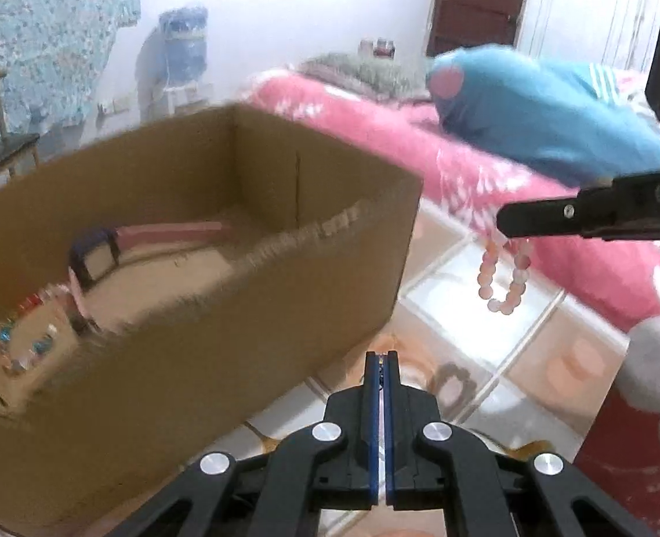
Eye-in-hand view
camera to the spot at pixel x=137, y=471 longer than camera to the spot at pixel x=372, y=86?
no

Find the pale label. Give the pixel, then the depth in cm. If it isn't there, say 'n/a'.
n/a

Can you see a pink-covered bed?
yes

Locate the watch with one point. If it isn't there, say 'n/a'.
x=107, y=254

Please determine how far apart the spot at pixel x=287, y=372 and the spot at pixel x=621, y=166 are. [cm]
52.4 cm

How far does the camera sit from the cardboard box at pixel x=240, y=277 (cm)? If it isn't there, say 'n/a'.
12.6 cm

